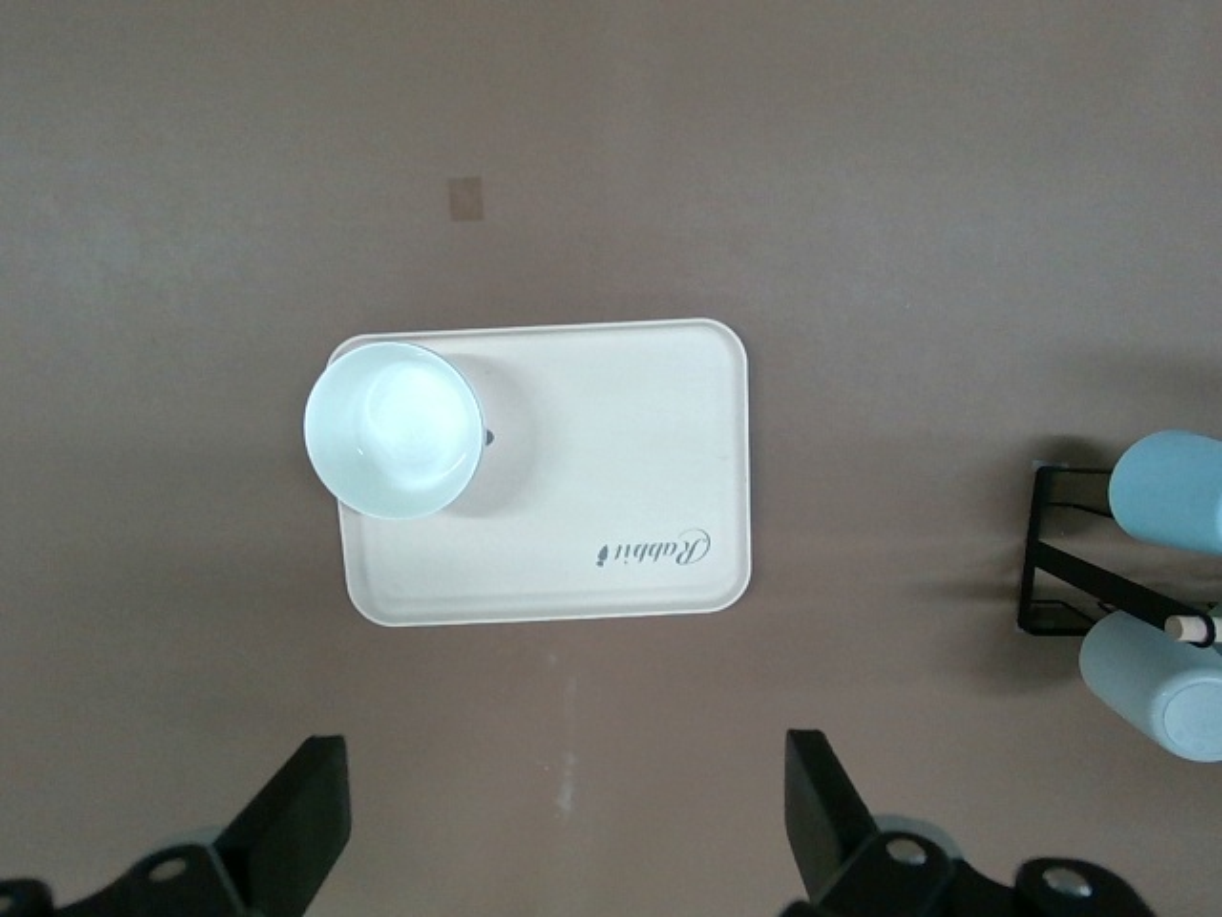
Prompt: How far from the camera would you say the bowl is? (Unit: centimetres)
Response: About 53.8 cm.

Prompt: The bowl — how wide is it in reality? (Unit: centimetres)
Response: The bowl: about 11.9 cm.

Prompt: What's the depth to the tray? (Unit: centimetres)
Response: 55.9 cm or so.

